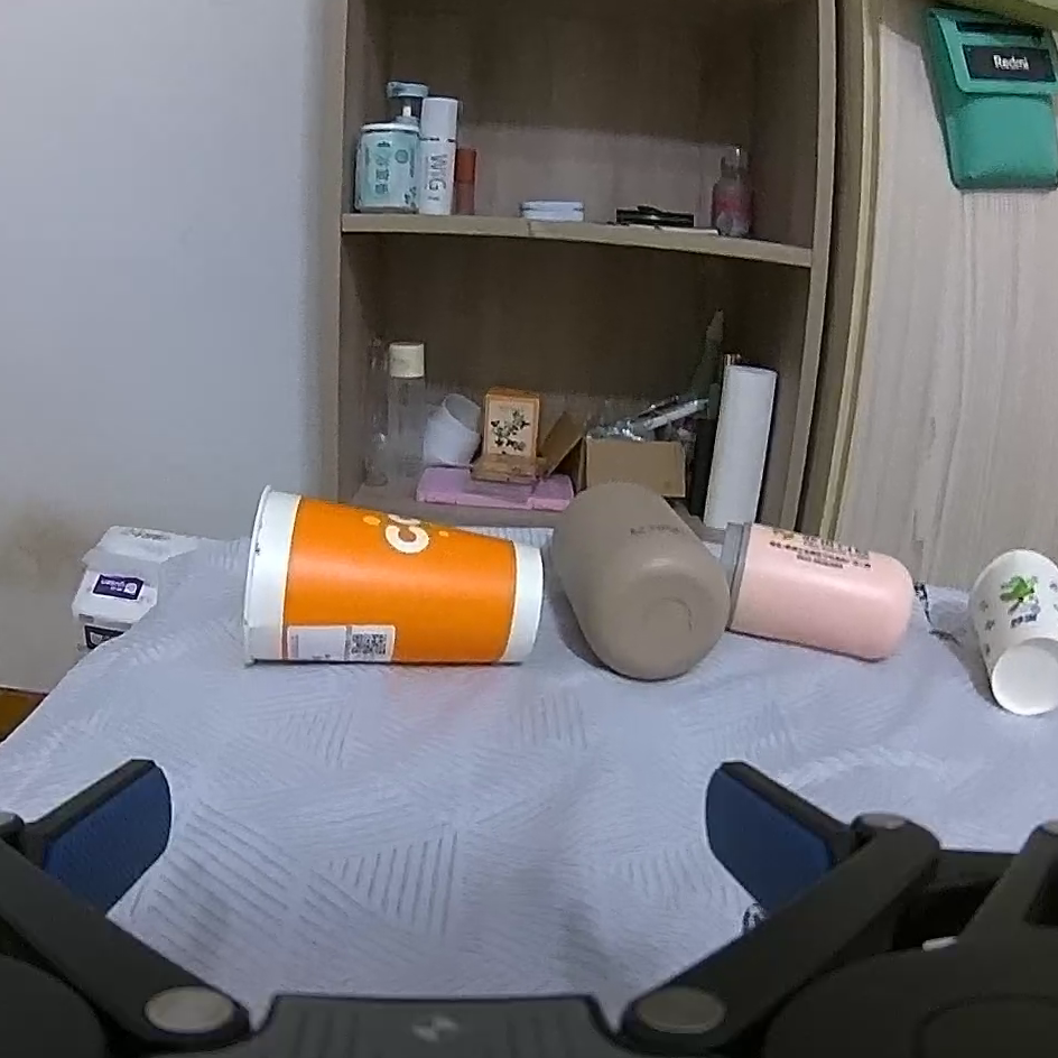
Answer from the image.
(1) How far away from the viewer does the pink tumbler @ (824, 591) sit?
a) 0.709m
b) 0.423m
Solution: b
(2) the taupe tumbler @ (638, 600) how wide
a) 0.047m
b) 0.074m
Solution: b
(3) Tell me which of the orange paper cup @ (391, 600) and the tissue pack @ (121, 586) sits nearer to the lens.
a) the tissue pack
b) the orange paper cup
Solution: b
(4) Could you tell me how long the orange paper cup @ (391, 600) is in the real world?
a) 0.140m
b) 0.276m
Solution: a
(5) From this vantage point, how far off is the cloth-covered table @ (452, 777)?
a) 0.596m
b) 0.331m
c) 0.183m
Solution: b
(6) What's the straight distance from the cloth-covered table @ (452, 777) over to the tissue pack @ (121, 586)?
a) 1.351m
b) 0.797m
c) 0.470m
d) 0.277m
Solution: b
